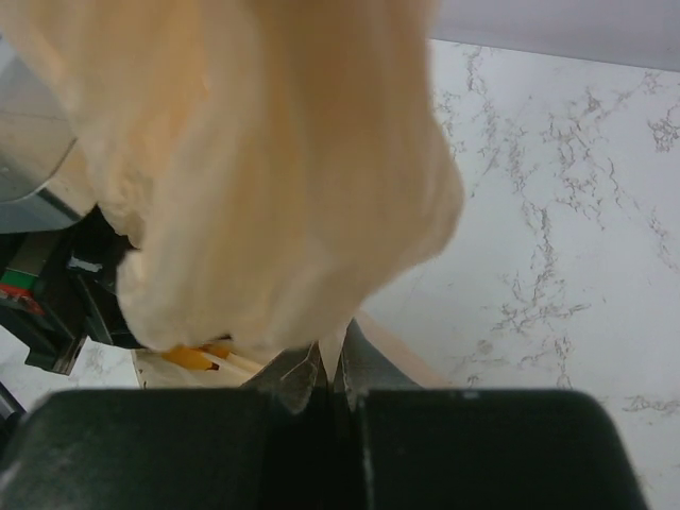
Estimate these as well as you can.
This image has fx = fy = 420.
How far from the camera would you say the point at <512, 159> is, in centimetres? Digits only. 46.7
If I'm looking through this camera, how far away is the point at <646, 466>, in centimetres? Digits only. 28.7
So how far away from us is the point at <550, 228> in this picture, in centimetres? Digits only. 40.8
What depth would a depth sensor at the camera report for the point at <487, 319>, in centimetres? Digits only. 37.1
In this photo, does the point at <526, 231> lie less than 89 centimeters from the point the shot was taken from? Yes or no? Yes.
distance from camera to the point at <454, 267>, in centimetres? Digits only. 40.7
